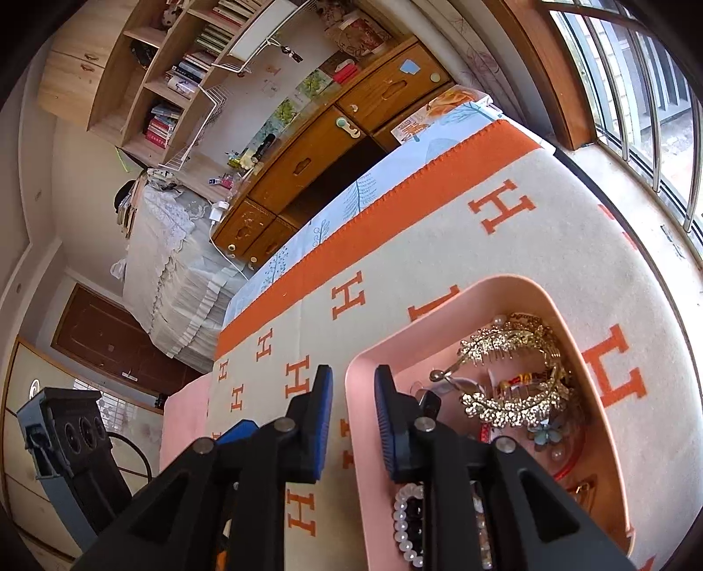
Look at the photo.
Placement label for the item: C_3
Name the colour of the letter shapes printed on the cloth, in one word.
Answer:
Orange
The point at (517, 413) and the pink open box at (502, 301): which of them is farther from the lens?
Answer:
The pink open box
For the surface at (281, 142) and the surface at (527, 432), which is farther from the camera?
Answer:
The surface at (281, 142)
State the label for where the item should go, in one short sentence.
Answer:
The item should go to C_3.
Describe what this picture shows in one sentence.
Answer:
A gripper reaches toward a pink tray of jewelry and hair accessories on a cloth patterned with orange H shapes, in a room with wooden drawers, shelves and a barred window.
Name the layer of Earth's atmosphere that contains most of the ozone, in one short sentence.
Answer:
Most of the ozone is in the stratosphere.
Taking 30 in as the threshold, is the surface at (217, 142) beyond it from the camera? (yes/no)
Answer:
Yes
need distance the point at (517, 413) to the surface at (163, 144)
(Unit: inches)
Answer:
65.6 in
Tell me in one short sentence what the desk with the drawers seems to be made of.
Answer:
It seems to be made of wood.
